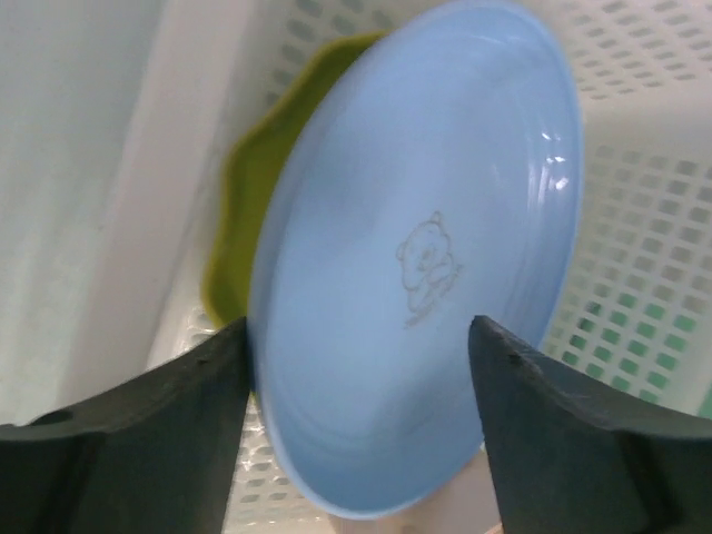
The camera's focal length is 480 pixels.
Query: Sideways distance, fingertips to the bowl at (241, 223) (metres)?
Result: left: 0.046
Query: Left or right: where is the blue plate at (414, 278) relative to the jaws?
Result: right
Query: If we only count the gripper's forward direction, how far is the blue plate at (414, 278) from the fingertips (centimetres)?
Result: 3.4
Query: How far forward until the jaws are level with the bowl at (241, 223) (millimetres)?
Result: 49
